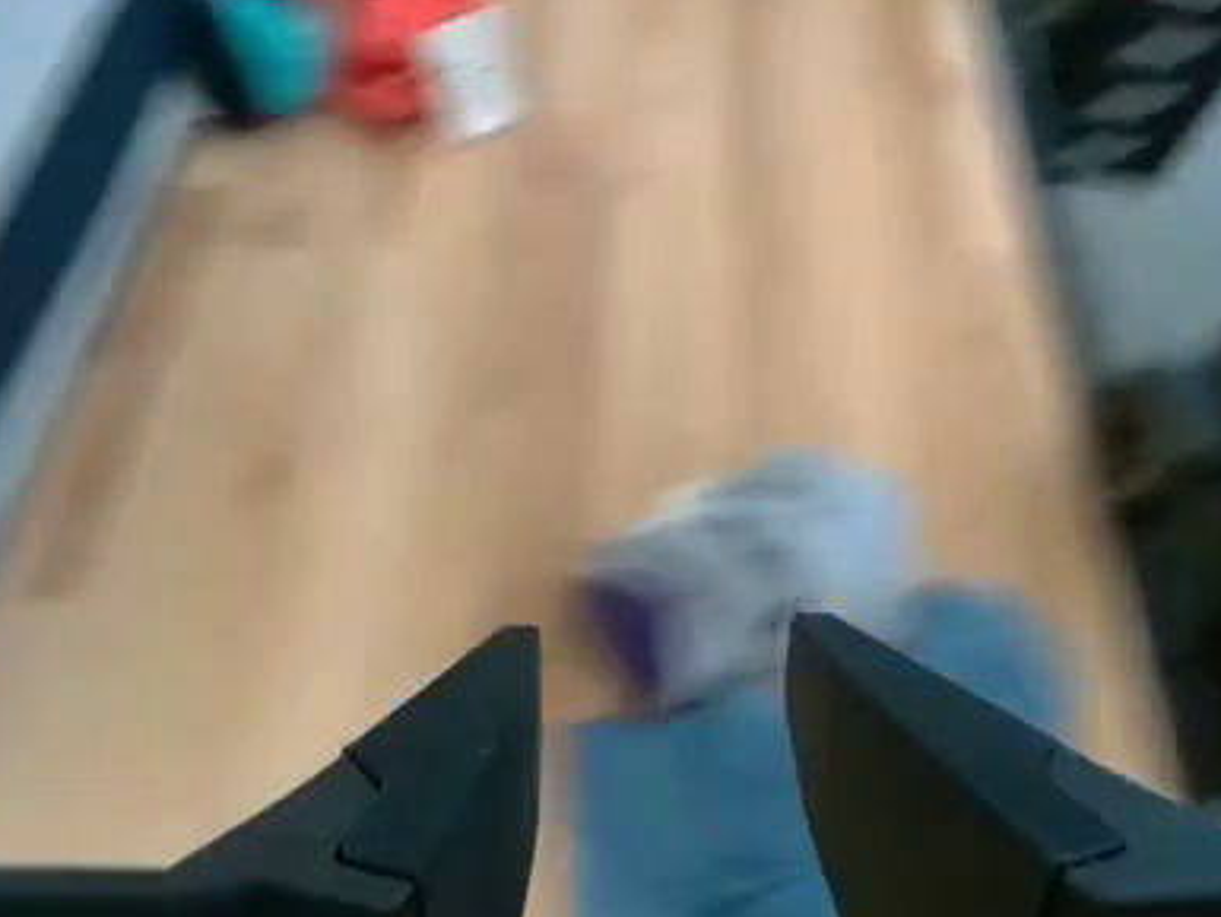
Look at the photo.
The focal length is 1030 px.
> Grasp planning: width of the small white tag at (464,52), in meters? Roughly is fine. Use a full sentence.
The estimated width of the small white tag at (464,52) is 0.04 m.
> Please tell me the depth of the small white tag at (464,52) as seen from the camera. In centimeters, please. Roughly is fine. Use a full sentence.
The small white tag at (464,52) has a depth from the camera of 46 cm.
